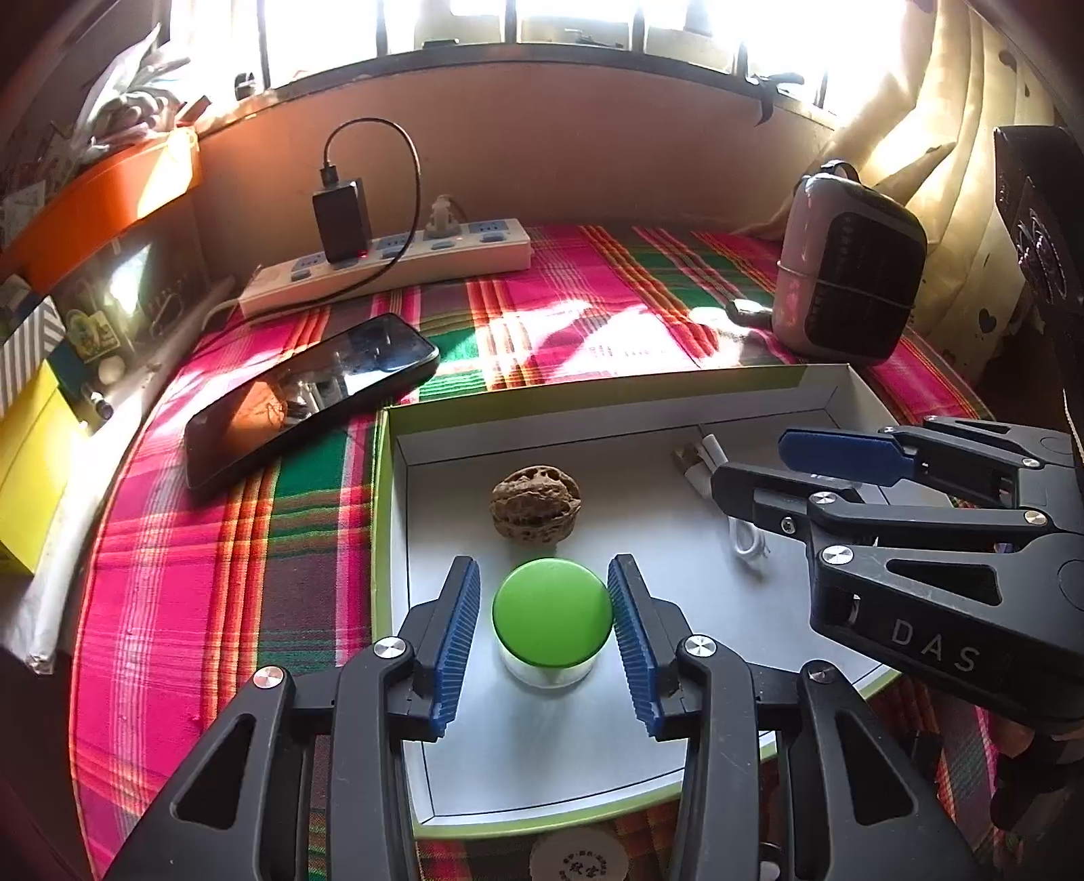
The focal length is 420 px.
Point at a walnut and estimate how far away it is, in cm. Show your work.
Position in the image: (536, 503)
Edges: (491, 498), (578, 509)
Size in the image = √((578 - 491)² + (509 - 498)²) = 88 px
Physical size ≈ 3.0 cm
Distance = focal length · physical size / size in the image = 420 · 3.0 / 88 = 14.3 cm
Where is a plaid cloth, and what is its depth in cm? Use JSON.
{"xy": [197, 598], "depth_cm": 13.2}
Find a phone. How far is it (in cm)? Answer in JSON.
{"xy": [381, 359], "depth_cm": 21.7}
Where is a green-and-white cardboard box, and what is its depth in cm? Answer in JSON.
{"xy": [525, 760], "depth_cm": 10.5}
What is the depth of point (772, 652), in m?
0.125
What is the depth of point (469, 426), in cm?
16.9
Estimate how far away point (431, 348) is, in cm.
22.2
